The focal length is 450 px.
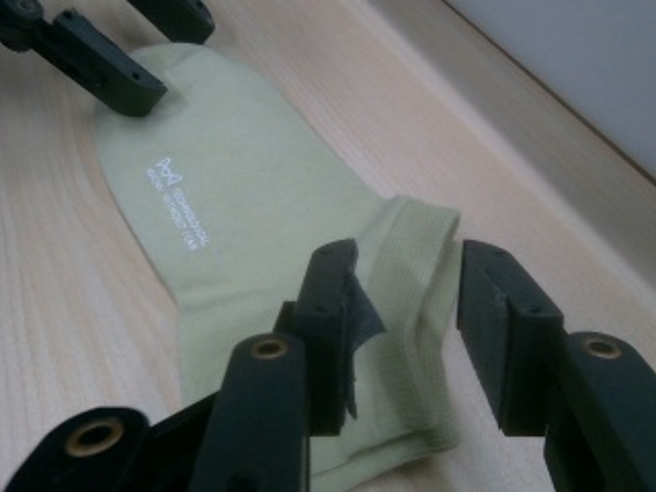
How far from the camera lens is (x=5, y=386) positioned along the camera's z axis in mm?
145

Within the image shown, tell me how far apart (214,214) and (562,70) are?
0.476 ft

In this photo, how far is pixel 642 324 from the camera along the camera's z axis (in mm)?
132

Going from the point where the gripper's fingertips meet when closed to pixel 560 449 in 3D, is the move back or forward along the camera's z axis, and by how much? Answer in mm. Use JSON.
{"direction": "back", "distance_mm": 50}

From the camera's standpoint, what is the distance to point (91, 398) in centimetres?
14.0

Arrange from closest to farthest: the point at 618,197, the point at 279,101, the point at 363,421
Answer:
the point at 363,421, the point at 618,197, the point at 279,101

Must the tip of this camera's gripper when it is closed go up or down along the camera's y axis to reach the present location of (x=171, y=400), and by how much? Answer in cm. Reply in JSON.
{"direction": "down", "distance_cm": 3.8}

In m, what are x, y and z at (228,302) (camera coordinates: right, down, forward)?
(-0.031, 0.018, 0.144)

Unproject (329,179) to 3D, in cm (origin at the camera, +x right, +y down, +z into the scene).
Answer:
(0.1, -2.5, 17.1)

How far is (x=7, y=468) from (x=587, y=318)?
6.95 inches

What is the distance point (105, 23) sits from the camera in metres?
0.242

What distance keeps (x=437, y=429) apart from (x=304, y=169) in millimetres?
107

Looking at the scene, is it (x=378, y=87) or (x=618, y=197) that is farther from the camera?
(x=378, y=87)

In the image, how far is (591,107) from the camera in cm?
16.1

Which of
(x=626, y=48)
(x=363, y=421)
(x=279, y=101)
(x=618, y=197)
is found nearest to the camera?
(x=363, y=421)

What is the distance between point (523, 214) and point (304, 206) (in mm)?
80

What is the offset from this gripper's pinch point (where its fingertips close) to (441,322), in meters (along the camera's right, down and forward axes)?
(0.015, 0.016, 0.017)

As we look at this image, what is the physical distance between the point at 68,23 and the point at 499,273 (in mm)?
173

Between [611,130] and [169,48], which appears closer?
[611,130]

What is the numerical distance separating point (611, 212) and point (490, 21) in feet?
0.335

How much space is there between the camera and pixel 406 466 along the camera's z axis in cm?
10.7

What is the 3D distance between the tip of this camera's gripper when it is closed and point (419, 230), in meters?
0.029

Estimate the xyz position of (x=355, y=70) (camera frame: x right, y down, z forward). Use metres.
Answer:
(0.013, -0.081, 0.204)

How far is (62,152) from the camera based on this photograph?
197 mm

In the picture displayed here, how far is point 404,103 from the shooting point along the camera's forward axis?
0.624 ft

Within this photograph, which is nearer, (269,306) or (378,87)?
(269,306)

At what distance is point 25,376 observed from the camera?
0.480 feet
